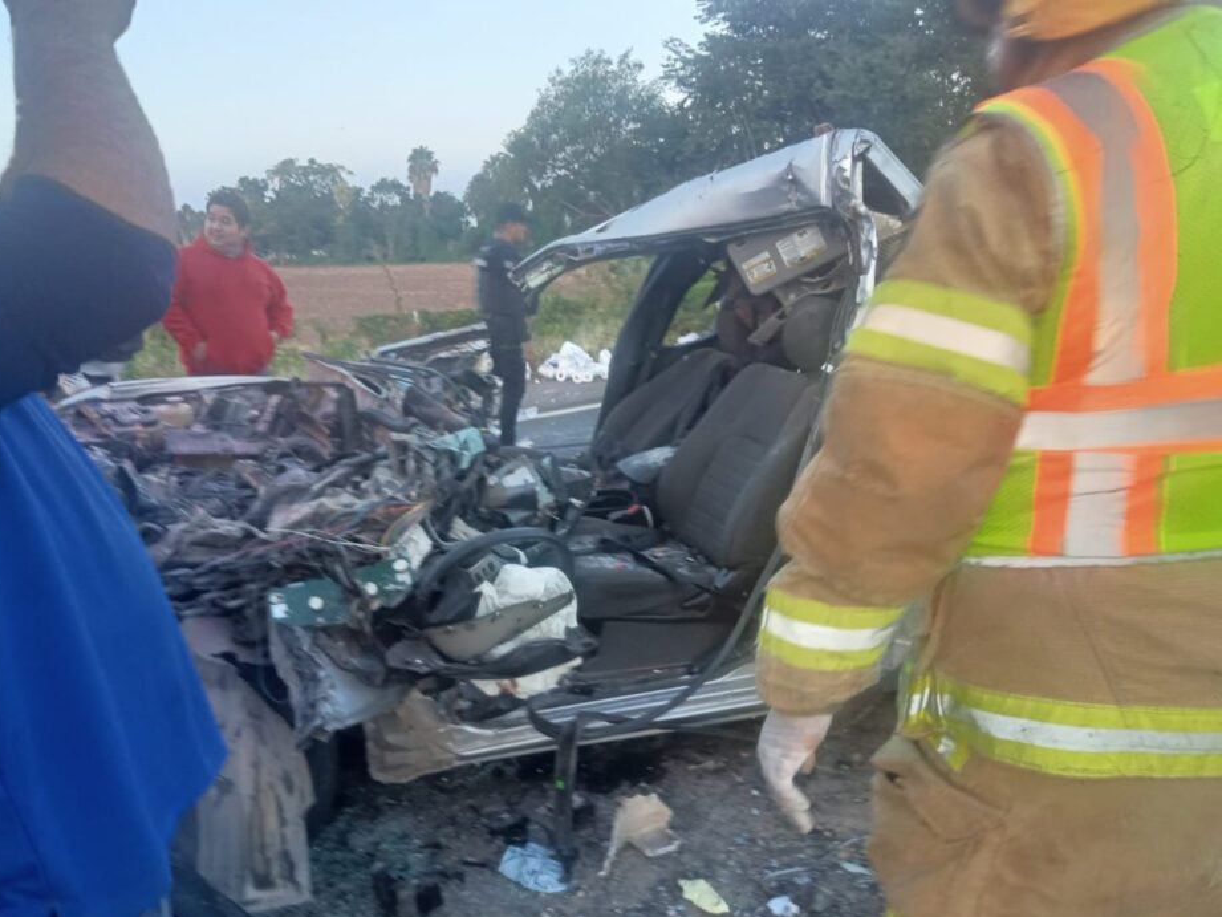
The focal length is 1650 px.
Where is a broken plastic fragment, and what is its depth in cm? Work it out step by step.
Pixel: (641, 830)
Endpoints: (600, 871), (668, 806)
Size in the image = sqrt((668 - 600)**2 + (871 - 806)**2) = 94 px
Actual size ~ 24.0 cm
Distance = focal length * actual size / size in the image = 1650 * 24.0 / 94 = 421.3 cm
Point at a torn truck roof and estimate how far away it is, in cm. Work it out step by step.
Pixel: (734, 203)
Endpoints: (515, 274), (894, 157)
Size in the image = sqrt((894 - 515)**2 + (274 - 157)**2) = 397 px
Actual size ~ 108.7 cm
Distance = focal length * actual size / size in the image = 1650 * 108.7 / 397 = 451.8 cm
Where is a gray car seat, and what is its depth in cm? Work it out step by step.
Pixel: (714, 491)
Endpoints: (611, 619), (836, 300)
Size in the image = sqrt((836 - 611)**2 + (619 - 300)**2) = 390 px
Actual size ~ 111.0 cm
Distance = focal length * actual size / size in the image = 1650 * 111.0 / 390 = 469.6 cm
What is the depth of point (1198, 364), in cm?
250.2
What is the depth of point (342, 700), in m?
3.949
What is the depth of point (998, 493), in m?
2.581
